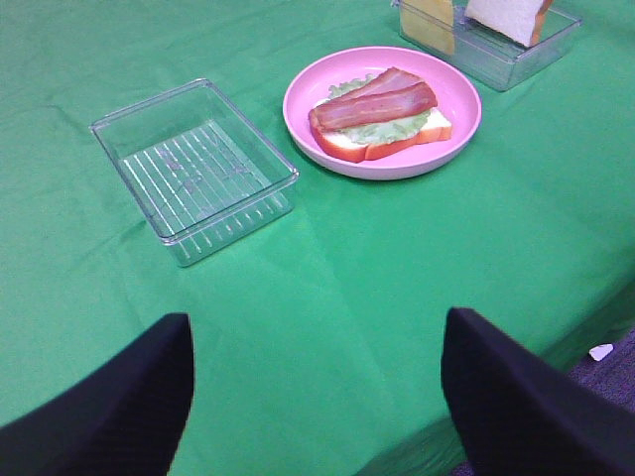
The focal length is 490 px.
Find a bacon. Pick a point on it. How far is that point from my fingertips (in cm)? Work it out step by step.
Where the fingertips would meet: pixel (315, 345), depth ≈ 12.1 cm
Bacon: pixel (413, 99), depth ≈ 52.2 cm
Forward = object depth − fingertip depth = 52.2 − 12.1 = 40.1 cm
Right of the fingertips ≈ 10.4 cm
Down from the fingertips ≈ -15.6 cm
Distance = √(forward² + right² + down²) = √(40.1² + 10.4² + (-15.6)²) = 44.3 cm
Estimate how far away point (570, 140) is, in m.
0.522
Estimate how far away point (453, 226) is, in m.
0.453
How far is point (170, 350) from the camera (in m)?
0.102
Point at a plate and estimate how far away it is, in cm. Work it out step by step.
Pixel: (457, 96)
Edge pixels: (283, 113), (480, 113)
Span in the image = 480 − 283 = 197 px
Physical span ≈ 20.7 cm
Depth = focal length × physical span ÷ span in the image = 490 × 20.7 ÷ 197 = 51.5 cm
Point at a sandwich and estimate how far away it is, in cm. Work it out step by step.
Pixel: (371, 118)
Edge pixels: (311, 134), (435, 98)
Span in the image = √((435 − 311)² + (134 − 98)²) = 129 px
Physical span ≈ 13.8 cm
Depth = focal length × physical span ÷ span in the image = 490 × 13.8 ÷ 129 = 52.4 cm
